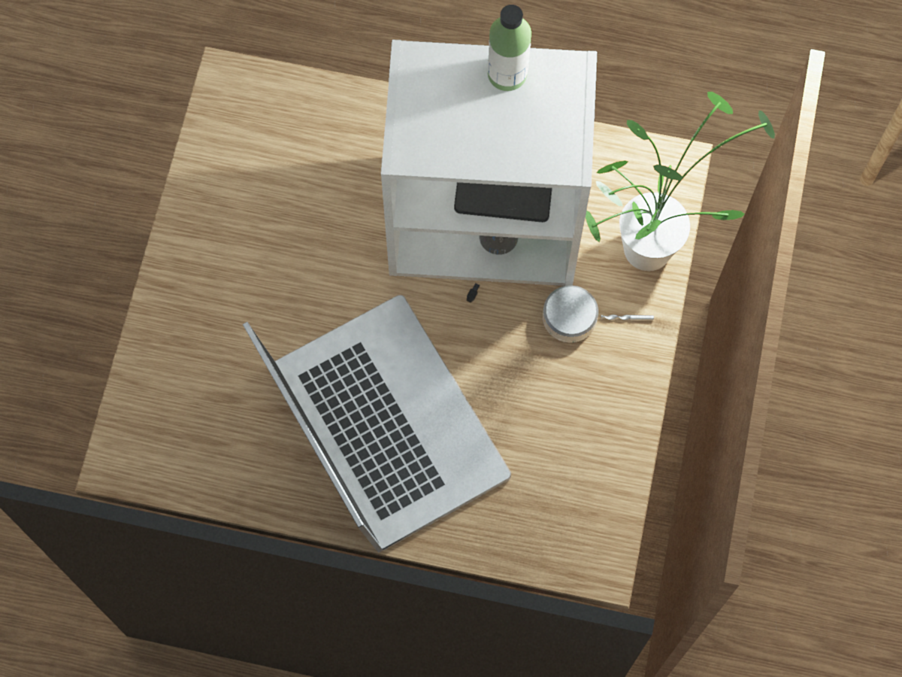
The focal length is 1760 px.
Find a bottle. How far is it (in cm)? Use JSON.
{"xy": [509, 50], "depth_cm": 235.4}
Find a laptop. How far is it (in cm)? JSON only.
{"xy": [388, 422], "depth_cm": 268.5}
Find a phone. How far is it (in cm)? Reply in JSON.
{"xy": [503, 201], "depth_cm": 259.9}
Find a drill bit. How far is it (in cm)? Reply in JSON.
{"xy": [629, 317], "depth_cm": 275.0}
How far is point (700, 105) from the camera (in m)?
3.642
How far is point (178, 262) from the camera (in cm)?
278.5
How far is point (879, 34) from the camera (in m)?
3.699
